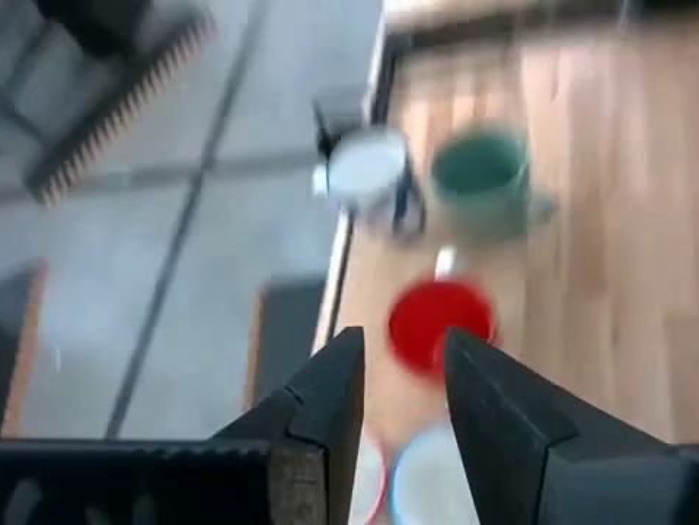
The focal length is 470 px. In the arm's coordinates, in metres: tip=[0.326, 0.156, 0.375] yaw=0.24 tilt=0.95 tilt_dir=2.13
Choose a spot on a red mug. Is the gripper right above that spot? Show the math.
Red mug: pixel (443, 301)
Spot straight below the gripper: (561, 490)
Error right in the picture ≈ -0.056 m
Error up in the picture ≈ 0.136 m
Picture right, in the arm's axes = (cos(yaw), sin(yaw)) = (cos(0.24), sin(0.24)) = (0.971, 0.238)
Picture up, in the arm's axes = (-sin(yaw), cos(yaw)) = (-0.238, 0.971)
Move = error right × picture right + error up × picture up = -0.056 × (0.971, 0.238) + 0.136 × (-0.238, 0.971) = (-0.087, 0.119) m
Goal = tip + move = (0.326, 0.156) + (-0.087, 0.119) = (0.239, 0.275) m
Length of the move = √((-0.087)² + 0.119²) = 0.147 m
Lined up (within 0.02 m)? 0.147 ≥ 0.02, so no
